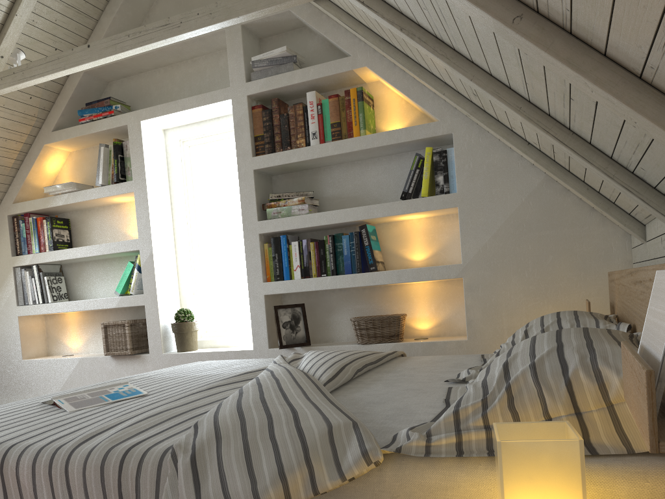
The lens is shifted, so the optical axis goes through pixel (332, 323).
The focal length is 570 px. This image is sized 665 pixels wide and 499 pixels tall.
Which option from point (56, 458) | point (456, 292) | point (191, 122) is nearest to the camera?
point (56, 458)

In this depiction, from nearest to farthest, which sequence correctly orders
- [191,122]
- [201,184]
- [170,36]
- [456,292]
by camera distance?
[170,36] → [456,292] → [191,122] → [201,184]

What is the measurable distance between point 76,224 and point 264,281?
1547 mm

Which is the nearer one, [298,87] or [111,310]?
[298,87]

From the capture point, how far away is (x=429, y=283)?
2872 mm

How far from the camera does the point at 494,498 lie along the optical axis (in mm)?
824

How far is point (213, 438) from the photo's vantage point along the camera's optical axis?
970 millimetres

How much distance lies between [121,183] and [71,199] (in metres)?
0.39

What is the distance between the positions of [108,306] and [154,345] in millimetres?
396

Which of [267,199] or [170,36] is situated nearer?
[170,36]

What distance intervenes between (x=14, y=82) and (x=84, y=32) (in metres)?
0.65

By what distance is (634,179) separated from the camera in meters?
1.37

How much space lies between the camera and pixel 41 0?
296cm

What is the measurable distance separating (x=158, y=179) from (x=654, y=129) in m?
2.97

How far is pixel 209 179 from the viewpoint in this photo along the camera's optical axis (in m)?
3.50

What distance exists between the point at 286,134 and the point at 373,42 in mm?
840

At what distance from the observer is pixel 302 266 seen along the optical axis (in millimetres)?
2952

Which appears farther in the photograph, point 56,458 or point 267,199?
point 267,199

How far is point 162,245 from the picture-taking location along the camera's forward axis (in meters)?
3.34

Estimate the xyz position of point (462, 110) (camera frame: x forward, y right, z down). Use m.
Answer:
(2.10, 0.48, -0.79)

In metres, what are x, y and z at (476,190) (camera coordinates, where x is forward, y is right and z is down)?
(2.56, 0.64, -0.60)

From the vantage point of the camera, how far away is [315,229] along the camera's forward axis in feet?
9.87

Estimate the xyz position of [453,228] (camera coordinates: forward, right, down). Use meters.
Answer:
(2.81, 0.59, -0.47)
